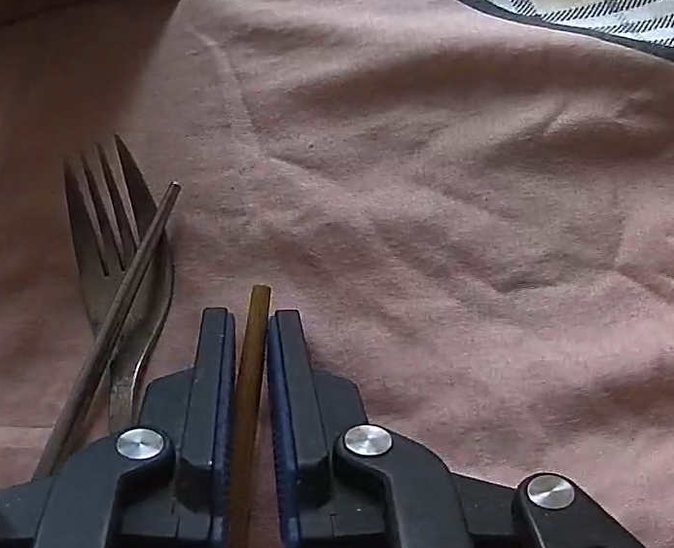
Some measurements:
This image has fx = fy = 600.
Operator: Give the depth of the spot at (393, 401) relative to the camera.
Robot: In this image, the depth of the spot at (393, 401) is roughly 121 millimetres.
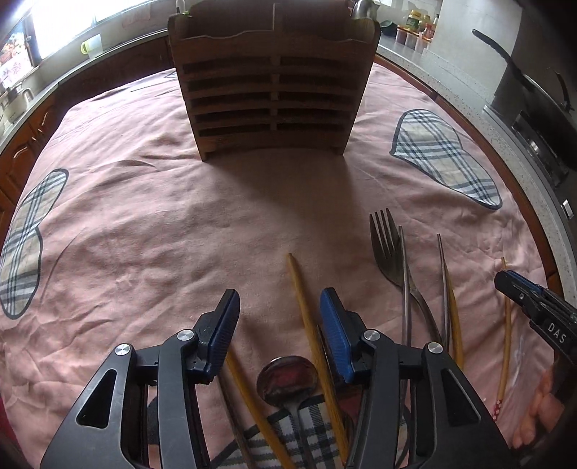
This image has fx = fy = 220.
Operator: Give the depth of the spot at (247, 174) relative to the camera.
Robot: In this image, the depth of the spot at (247, 174) is roughly 181 millimetres.
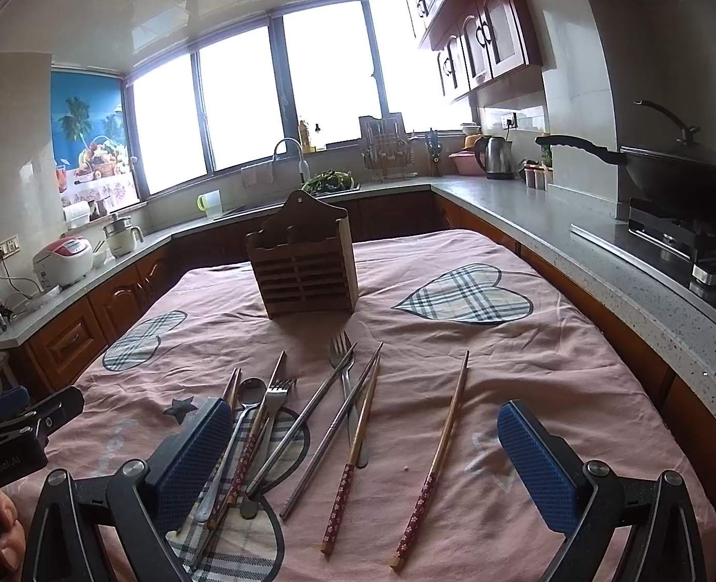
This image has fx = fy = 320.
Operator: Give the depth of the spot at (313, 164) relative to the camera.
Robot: In this image, the depth of the spot at (313, 164) is roughly 1912 millimetres.
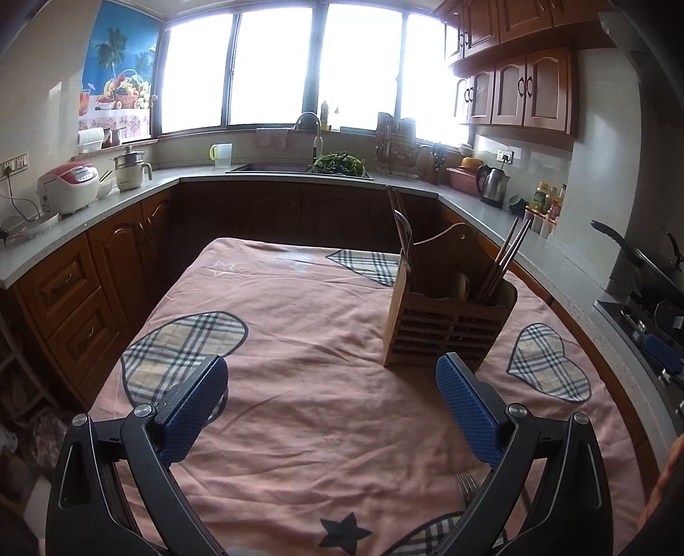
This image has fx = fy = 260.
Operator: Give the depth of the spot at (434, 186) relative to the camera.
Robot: In this image, the depth of the spot at (434, 186) is roughly 1434 millimetres.
